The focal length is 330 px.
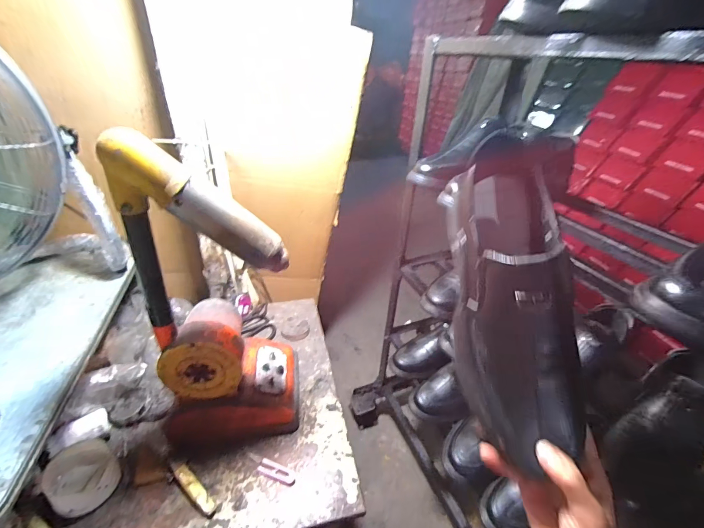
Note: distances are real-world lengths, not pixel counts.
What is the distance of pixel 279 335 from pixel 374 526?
54.1cm

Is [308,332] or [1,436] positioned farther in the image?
[308,332]

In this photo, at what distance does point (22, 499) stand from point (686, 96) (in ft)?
7.21

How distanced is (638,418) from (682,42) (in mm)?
402

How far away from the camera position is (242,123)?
2.480ft

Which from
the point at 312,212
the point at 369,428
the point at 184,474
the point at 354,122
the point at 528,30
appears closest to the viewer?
the point at 528,30

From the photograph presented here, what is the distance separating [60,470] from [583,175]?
2049 mm

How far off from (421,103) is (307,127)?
308 mm

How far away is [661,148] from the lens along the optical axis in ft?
4.40

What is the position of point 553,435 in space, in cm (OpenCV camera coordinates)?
(16.9, 14.4, 27.6)

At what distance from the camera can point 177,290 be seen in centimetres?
91.6

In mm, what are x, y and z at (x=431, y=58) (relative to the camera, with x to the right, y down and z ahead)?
(138, -354, 567)

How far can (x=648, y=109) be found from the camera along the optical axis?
1.38 meters

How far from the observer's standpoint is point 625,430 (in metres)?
0.40

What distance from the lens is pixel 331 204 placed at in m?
0.91

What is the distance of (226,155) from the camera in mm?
756

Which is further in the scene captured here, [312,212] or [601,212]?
[312,212]

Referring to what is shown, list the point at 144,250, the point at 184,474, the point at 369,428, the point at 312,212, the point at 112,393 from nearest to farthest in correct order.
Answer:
the point at 144,250 < the point at 184,474 < the point at 112,393 < the point at 312,212 < the point at 369,428

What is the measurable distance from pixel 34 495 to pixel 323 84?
92.4 cm

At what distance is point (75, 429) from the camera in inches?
22.56

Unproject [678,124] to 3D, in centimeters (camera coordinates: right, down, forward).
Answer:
(128.9, -55.2, 129.8)

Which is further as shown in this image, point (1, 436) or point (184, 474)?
point (184, 474)

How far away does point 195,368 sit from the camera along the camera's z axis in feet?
1.78
